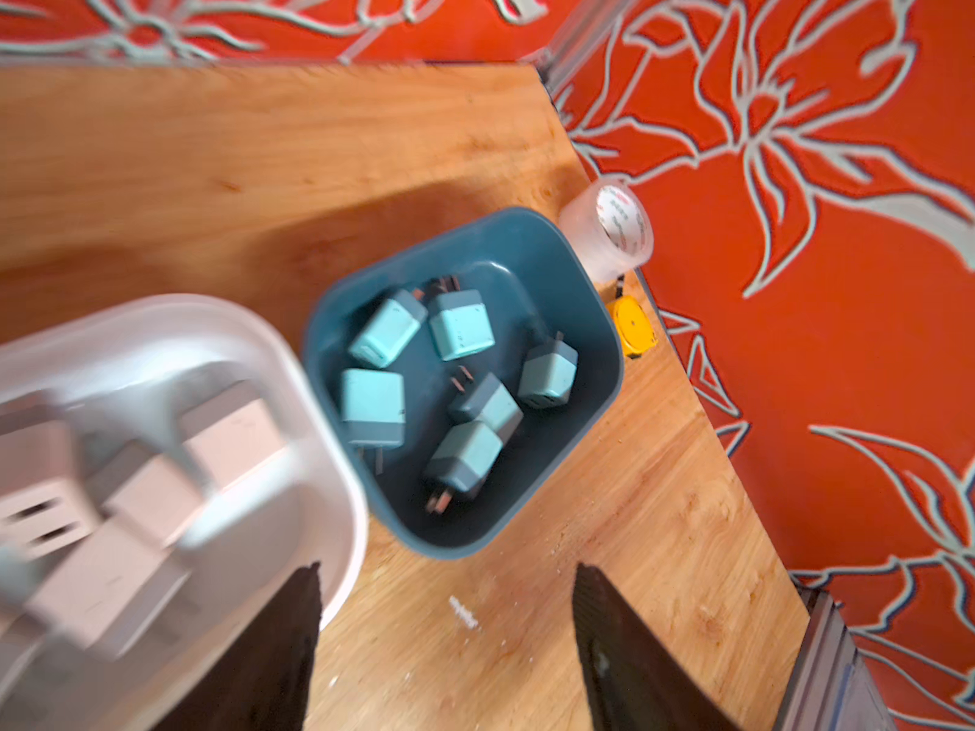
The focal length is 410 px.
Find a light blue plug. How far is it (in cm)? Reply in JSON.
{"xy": [397, 321], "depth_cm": 26.9}
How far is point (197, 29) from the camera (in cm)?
29.8
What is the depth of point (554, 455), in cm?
28.1
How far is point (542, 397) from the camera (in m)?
0.335
